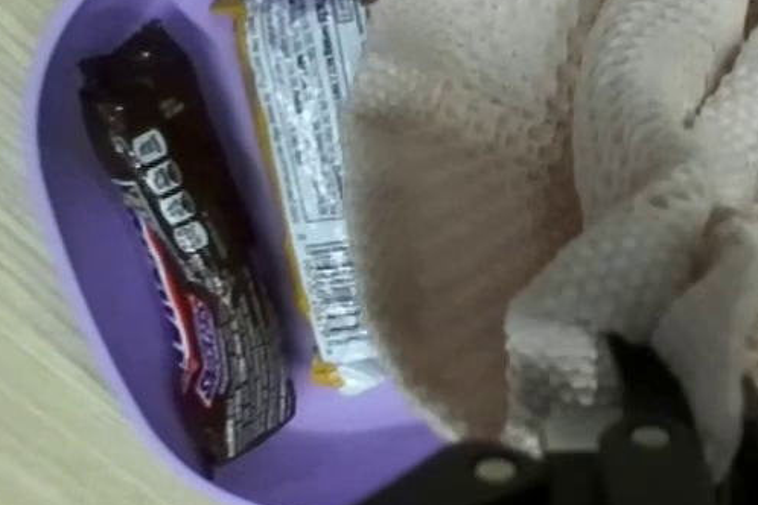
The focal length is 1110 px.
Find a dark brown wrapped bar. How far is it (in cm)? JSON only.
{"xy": [194, 251], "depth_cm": 28.6}
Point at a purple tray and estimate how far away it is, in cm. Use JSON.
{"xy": [338, 457], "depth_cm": 34.8}
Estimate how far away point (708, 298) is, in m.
0.16
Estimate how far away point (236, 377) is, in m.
0.30
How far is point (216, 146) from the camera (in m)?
0.29
